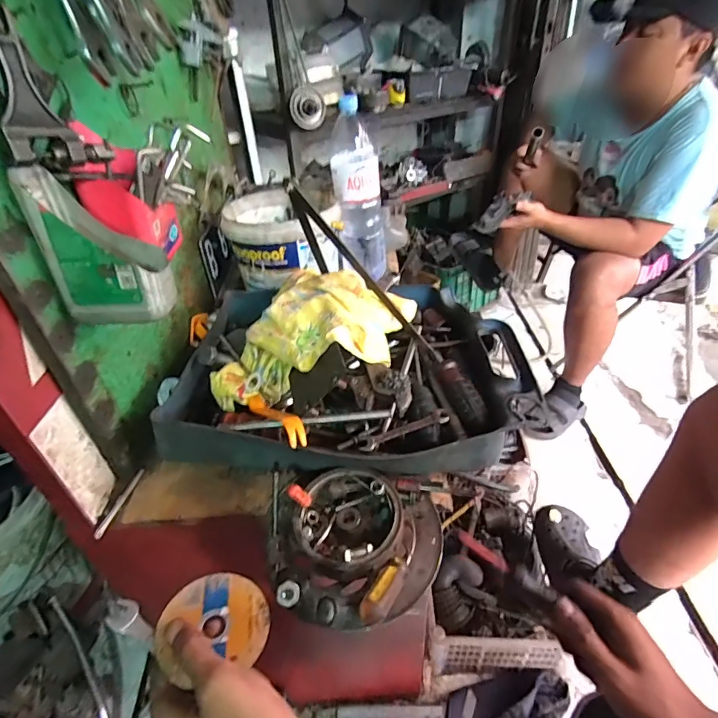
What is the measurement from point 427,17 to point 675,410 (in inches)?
72.90

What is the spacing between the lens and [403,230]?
1.01m

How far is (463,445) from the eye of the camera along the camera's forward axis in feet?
1.53

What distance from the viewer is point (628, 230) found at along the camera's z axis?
1.14 m

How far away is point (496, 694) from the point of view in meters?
0.84

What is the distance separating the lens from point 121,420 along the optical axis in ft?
1.67

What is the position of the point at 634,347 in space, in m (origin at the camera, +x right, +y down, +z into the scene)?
(1.327, -0.056, 2.087)

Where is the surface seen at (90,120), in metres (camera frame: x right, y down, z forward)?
(-0.305, -0.271, 0.493)

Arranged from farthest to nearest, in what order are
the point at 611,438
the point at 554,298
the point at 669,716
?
the point at 554,298
the point at 611,438
the point at 669,716

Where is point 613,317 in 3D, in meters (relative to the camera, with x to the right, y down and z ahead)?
(0.719, -0.117, 1.227)

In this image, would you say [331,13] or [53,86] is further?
[331,13]

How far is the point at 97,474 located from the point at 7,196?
29.4 cm

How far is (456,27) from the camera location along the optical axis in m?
1.83

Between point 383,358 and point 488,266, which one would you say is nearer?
point 383,358

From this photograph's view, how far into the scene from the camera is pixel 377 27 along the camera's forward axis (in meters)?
1.87

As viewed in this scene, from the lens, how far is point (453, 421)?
0.53 metres

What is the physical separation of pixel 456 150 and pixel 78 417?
82.74 inches

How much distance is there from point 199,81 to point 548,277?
2.19 m

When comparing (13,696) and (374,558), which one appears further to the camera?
(13,696)

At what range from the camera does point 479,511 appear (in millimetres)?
1002

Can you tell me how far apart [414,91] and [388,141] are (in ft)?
1.65

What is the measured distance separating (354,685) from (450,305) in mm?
752

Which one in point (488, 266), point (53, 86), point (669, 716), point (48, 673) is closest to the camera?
point (669, 716)
